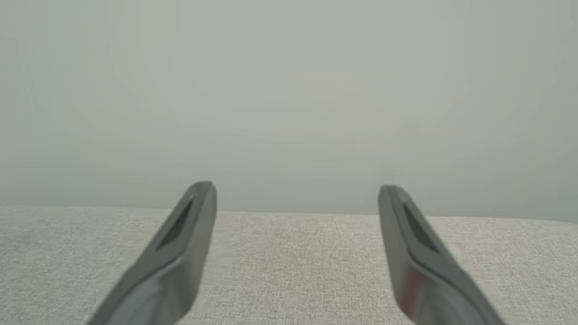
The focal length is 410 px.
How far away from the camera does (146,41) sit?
64.4 centimetres

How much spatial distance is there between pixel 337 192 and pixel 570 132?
0.370 metres

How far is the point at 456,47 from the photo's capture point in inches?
23.12

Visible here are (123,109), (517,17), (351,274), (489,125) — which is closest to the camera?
(351,274)

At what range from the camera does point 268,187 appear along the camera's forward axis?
73.1 cm

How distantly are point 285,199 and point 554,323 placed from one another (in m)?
0.466

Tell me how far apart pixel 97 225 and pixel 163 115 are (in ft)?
0.880

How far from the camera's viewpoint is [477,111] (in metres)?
0.623

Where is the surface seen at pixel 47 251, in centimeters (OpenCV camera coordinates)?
(-25.4, 9.4, 42.2)

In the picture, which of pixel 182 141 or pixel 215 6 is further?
pixel 182 141

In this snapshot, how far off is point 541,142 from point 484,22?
21.1 cm

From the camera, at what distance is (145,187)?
767 mm

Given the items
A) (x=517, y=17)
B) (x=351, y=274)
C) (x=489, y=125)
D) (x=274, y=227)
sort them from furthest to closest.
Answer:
(x=489, y=125), (x=517, y=17), (x=274, y=227), (x=351, y=274)

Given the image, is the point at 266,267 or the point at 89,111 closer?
the point at 266,267

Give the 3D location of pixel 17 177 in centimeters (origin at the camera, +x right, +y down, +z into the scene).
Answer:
(-54.9, 3.1, 80.5)

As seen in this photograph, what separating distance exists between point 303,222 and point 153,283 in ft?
1.362

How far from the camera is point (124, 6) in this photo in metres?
0.623

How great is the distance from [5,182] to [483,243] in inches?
34.35

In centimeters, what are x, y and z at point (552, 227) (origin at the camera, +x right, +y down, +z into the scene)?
(31.0, 7.7, 48.2)

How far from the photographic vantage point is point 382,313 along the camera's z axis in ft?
1.110

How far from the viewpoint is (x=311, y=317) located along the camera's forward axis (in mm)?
334

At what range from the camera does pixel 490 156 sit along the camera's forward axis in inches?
25.63

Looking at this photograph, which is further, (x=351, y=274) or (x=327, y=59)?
(x=327, y=59)
